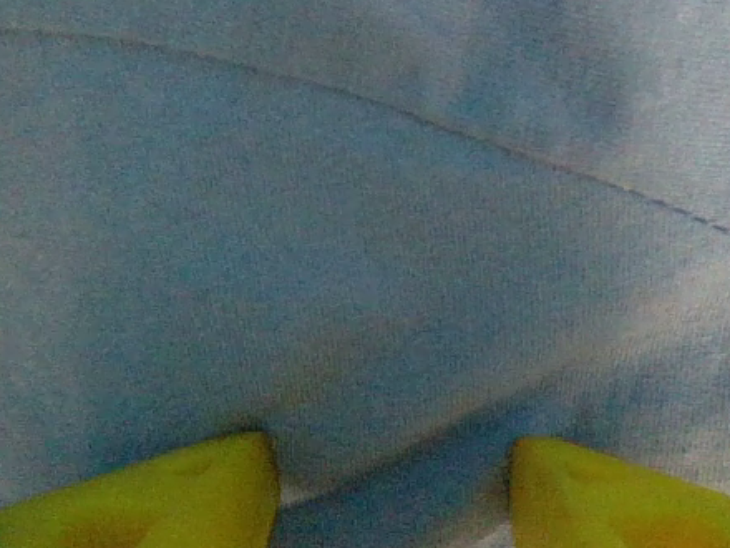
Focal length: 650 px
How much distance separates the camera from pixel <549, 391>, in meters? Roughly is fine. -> Around 0.09 meters
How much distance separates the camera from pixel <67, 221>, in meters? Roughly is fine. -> Around 0.08 meters
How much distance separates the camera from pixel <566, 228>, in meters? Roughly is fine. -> Around 0.09 meters
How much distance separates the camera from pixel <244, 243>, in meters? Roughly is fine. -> Around 0.08 meters
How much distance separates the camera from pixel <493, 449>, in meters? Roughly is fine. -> Around 0.09 meters
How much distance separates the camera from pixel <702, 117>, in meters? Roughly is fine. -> Around 0.08 meters
